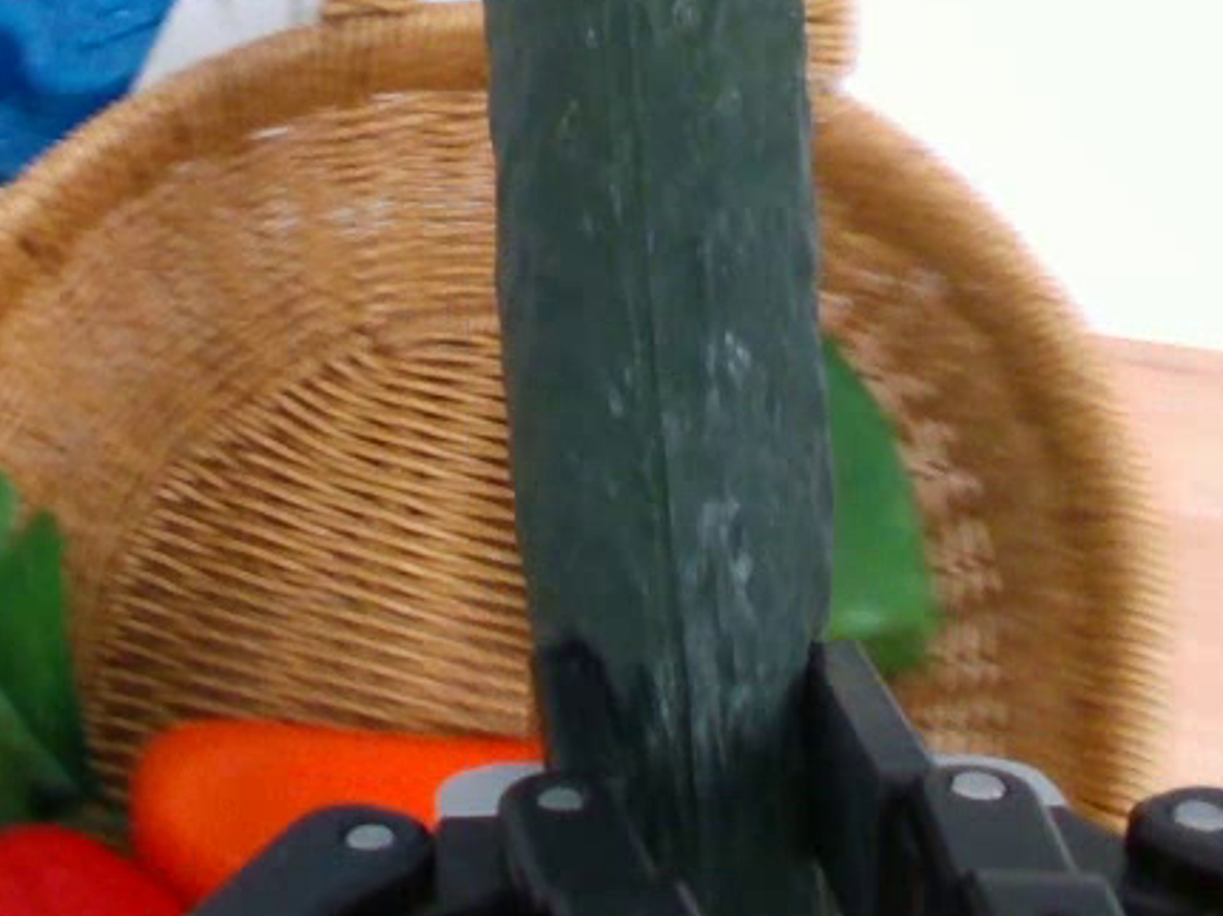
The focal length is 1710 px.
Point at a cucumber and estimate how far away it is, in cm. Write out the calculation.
Pixel: (658, 376)
Edges: (513, 439), (828, 421)
Apparent span = √((828 − 513)² + (439 − 421)²) = 316 px
True span ≈ 3.4 cm
Depth = focal length × true span / apparent span = 1710 × 3.4 / 316 = 18.4 cm
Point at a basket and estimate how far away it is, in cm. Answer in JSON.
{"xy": [226, 436], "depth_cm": 39.9}
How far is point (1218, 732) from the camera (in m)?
0.39
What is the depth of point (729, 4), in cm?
17.7
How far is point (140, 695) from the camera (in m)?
0.39
